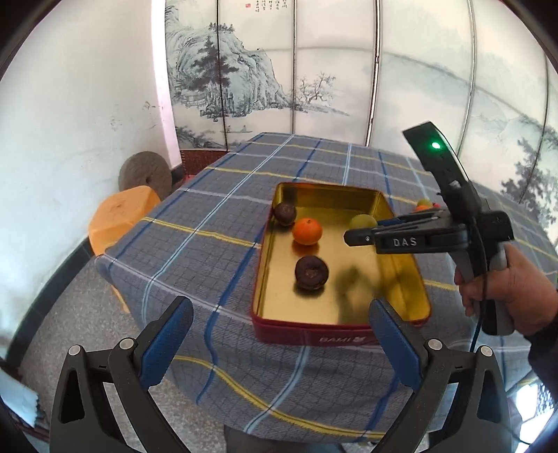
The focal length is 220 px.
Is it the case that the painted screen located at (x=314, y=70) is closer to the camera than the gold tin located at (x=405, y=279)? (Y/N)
N

